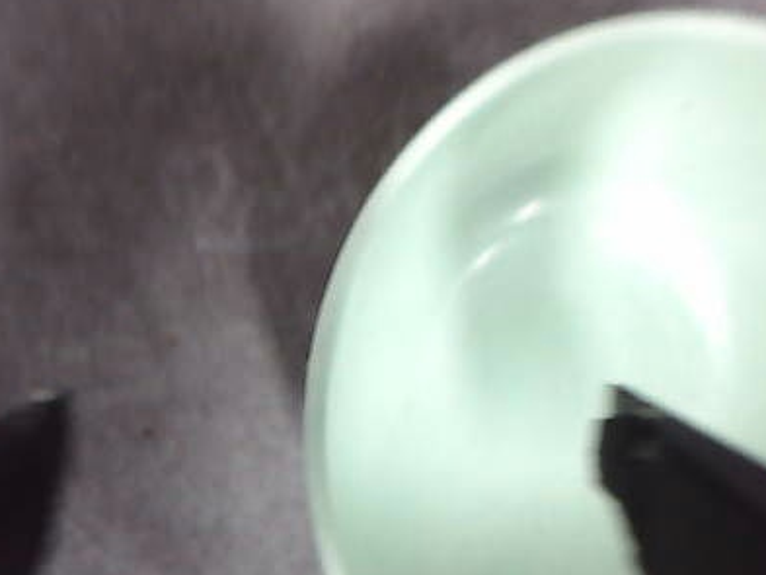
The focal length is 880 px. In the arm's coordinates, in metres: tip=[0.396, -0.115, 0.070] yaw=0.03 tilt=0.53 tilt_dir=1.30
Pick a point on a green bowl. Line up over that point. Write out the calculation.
Green bowl: pixel (679, 207)
Where the gripper would land: (330, 416)
Offset right in the image: about 0.082 m
Offset up in the image: about 0.042 m
Image right, in the arm's axes = (cos(yaw), sin(yaw)) = (cos(0.03), sin(0.03)) = (1.000, 0.030)
Image up, in the arm's axes = (-sin(yaw), cos(yaw)) = (-0.030, 1.000)
Move = offset right * image right + offset up * image up = 0.082 * (1.000, 0.030) + 0.042 * (-0.030, 1.000) = (0.081, 0.044) m
New position = tip + move = (0.396, -0.115) + (0.081, 0.044) = (0.477, -0.071) m
Length of the move = sqrt(0.081^2 + 0.044^2) = 0.092 m
Already lined up (within 0.02 m)? 0.092 >= 0.02, so no
